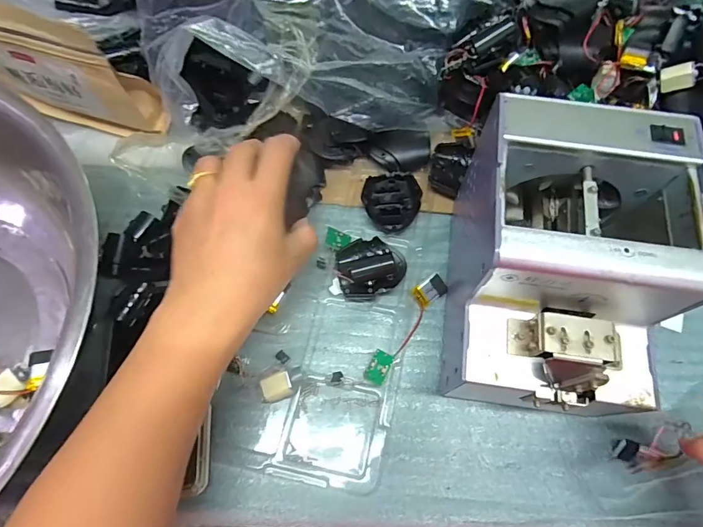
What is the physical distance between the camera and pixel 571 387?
0.835 feet

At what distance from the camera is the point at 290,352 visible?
343 millimetres

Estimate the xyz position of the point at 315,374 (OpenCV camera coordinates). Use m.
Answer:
(-0.029, 0.093, 0.335)

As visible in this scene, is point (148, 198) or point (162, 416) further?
point (148, 198)

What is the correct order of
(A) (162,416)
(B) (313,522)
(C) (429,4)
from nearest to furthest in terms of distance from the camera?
(A) (162,416), (B) (313,522), (C) (429,4)

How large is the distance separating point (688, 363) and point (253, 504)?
373 mm

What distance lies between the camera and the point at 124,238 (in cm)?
37.5

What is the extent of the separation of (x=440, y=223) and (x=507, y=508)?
243 mm

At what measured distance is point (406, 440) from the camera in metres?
0.32

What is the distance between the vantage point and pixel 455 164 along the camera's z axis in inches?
15.75

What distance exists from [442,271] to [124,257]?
285 mm

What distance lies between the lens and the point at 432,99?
1.346ft

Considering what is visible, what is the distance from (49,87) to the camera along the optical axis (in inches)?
15.55

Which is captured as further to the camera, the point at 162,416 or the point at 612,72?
the point at 612,72

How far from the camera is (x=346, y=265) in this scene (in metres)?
0.37

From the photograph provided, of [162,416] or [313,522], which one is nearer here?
[162,416]

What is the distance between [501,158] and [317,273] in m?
0.19

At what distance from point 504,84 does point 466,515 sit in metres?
0.36

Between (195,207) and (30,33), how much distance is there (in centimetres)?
21.2

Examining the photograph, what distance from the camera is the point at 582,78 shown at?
1.326 ft

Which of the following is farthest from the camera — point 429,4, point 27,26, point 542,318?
point 429,4

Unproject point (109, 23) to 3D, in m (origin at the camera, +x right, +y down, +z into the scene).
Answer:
(-0.250, -0.248, 0.450)

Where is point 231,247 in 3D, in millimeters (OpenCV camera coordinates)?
(-73, -9, 256)
